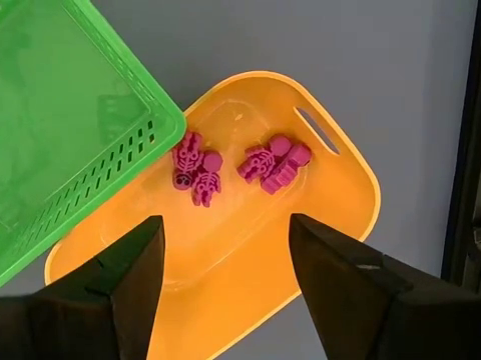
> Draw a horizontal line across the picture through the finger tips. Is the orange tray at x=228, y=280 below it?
yes
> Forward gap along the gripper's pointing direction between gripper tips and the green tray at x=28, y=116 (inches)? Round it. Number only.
4
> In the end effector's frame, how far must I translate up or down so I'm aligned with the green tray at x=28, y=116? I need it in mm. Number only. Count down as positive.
-24
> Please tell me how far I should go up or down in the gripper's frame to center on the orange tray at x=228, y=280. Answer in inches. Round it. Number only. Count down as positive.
3
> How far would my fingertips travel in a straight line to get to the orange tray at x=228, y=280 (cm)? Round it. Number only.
11
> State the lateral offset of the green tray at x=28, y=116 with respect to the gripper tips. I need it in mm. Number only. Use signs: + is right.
-106
